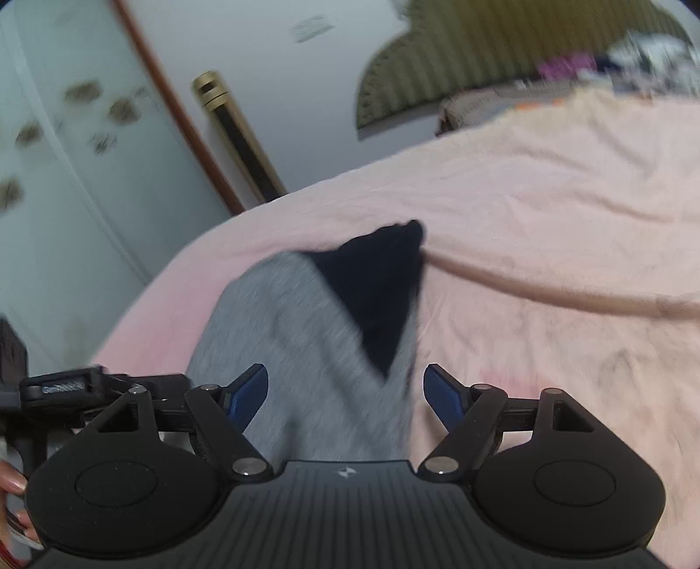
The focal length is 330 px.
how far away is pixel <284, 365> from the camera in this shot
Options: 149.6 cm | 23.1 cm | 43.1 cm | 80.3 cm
23.1 cm
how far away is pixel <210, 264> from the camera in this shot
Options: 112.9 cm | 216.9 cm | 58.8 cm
58.8 cm
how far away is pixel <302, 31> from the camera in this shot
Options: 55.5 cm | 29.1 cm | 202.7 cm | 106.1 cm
106.1 cm
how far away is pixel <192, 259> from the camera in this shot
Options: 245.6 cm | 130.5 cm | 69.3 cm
69.3 cm
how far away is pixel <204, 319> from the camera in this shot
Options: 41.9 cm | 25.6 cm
41.9 cm
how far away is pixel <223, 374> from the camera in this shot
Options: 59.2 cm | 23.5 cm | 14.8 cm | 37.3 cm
23.5 cm
